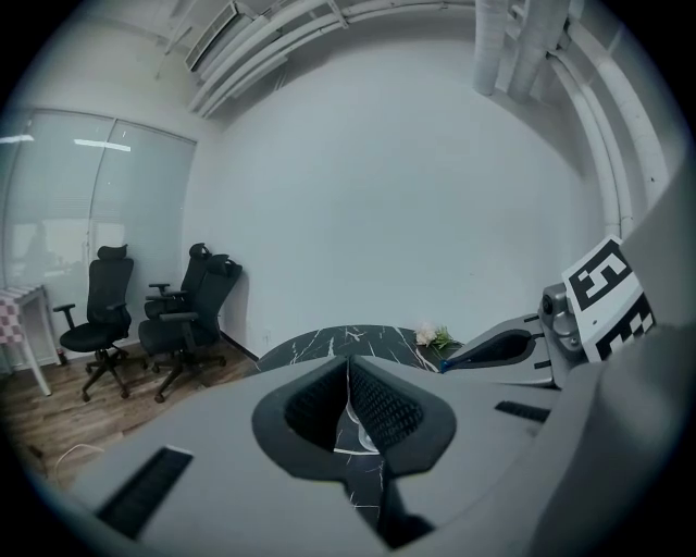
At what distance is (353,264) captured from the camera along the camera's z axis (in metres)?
0.871

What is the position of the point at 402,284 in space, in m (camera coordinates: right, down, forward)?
(0.269, 0.039, 0.769)

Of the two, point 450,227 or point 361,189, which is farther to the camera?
point 361,189

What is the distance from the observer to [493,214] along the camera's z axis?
56.7cm

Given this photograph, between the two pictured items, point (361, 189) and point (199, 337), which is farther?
point (199, 337)

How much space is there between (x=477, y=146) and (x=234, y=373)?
232.3 centimetres

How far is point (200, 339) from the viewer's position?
3.066 feet

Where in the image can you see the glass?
(365, 441)

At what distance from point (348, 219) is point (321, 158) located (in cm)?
47.2

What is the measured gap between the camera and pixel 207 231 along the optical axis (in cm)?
161.9

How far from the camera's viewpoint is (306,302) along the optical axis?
1.031 meters

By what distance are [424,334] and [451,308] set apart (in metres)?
0.203

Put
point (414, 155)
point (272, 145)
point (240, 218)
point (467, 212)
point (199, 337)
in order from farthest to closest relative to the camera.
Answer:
point (240, 218) → point (272, 145) → point (199, 337) → point (414, 155) → point (467, 212)

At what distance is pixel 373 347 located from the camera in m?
0.576

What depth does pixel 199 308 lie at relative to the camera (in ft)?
3.828

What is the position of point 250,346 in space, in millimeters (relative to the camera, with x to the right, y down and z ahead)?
(-932, 679, 1392)

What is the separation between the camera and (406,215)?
73.5 centimetres

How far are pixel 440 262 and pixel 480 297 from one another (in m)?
0.242
